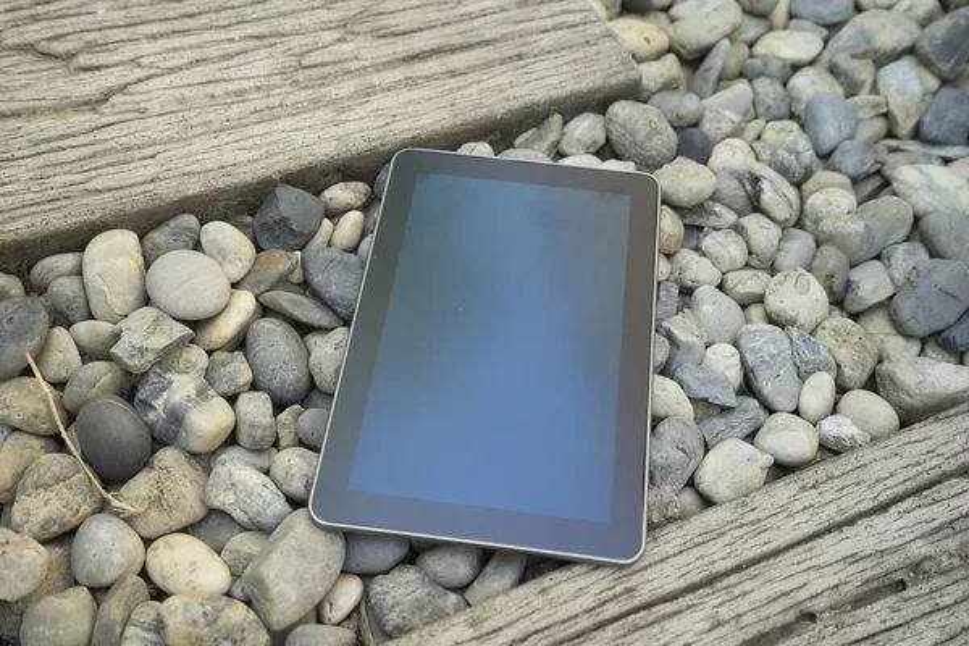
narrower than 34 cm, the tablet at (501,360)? Yes
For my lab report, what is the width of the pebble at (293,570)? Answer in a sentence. From the image, the width of the pebble at (293,570) is estimated at 4.2 cm.
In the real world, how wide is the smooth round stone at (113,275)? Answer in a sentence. The smooth round stone at (113,275) has a width of 3.7 cm.
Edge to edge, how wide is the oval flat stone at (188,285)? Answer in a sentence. For the oval flat stone at (188,285), the width is 5.0 cm.
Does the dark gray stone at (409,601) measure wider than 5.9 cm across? No
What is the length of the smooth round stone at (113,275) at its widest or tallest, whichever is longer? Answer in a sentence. The longest visible dimension of the smooth round stone at (113,275) is 5.6 cm.
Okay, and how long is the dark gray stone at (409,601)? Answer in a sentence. Judging from the image, the dark gray stone at (409,601) is about 5.6 cm long.
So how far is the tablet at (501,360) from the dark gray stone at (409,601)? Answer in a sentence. A string stretched from the tablet at (501,360) to the dark gray stone at (409,601) would measure 15.2 cm.
